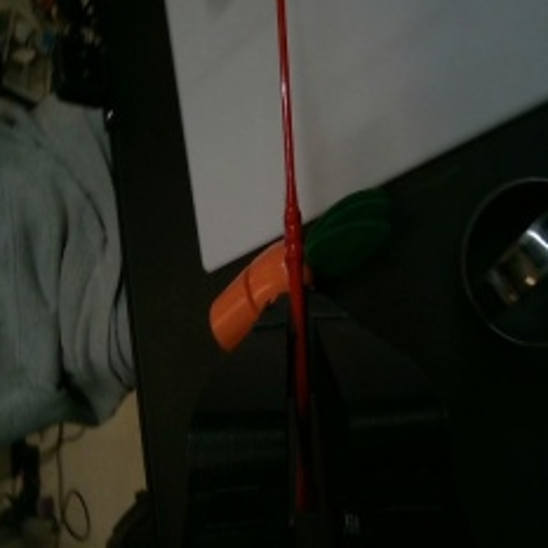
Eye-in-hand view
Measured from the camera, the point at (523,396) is 0.169m away.
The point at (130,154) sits 0.335m from the camera.
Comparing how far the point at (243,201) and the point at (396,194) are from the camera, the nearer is the point at (396,194).
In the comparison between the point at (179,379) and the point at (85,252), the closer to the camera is the point at (179,379).
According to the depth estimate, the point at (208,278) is 0.276m from the camera.
